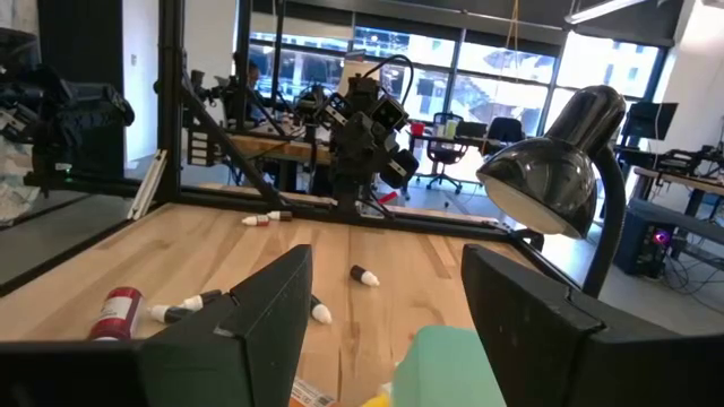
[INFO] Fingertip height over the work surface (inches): 8.6
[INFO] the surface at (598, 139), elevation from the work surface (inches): 9.8
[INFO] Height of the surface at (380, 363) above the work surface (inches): 0.0
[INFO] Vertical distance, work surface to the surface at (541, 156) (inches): 8.9
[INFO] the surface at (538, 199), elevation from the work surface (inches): 7.5
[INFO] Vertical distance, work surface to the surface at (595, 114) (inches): 10.8
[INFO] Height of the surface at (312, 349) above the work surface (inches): 0.0
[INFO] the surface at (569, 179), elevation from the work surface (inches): 8.3
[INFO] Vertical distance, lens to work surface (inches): 10.5
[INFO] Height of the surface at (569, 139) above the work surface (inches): 9.7
